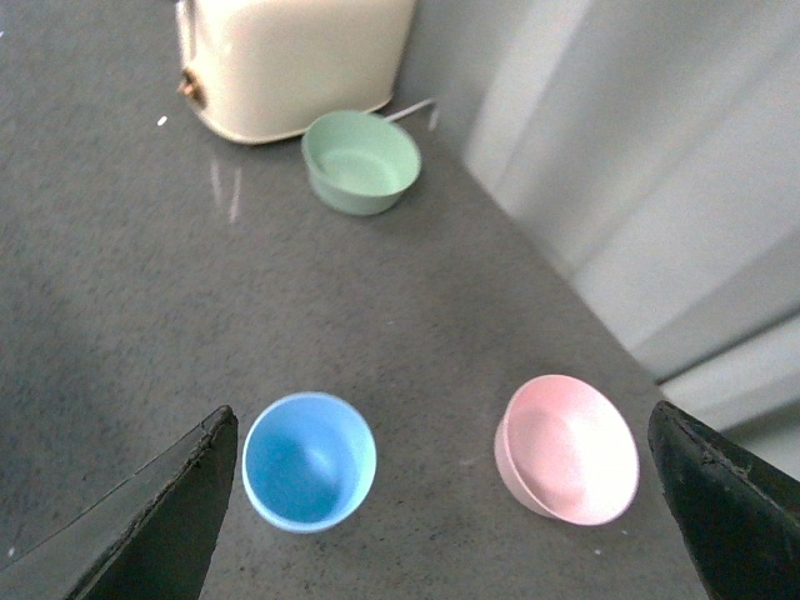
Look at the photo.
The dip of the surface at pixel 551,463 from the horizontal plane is 2°.
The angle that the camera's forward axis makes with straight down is 37°.
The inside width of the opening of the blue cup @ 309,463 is 0.071 m.
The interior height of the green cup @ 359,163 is 0.037 m.
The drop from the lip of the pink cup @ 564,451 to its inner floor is 0.043 m.
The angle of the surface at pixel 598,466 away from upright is 32°.
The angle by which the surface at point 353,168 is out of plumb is 86°.
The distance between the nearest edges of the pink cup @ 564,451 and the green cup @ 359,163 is 0.221 m.
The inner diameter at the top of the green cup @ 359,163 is 0.113 m.
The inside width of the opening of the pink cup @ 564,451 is 0.113 m.
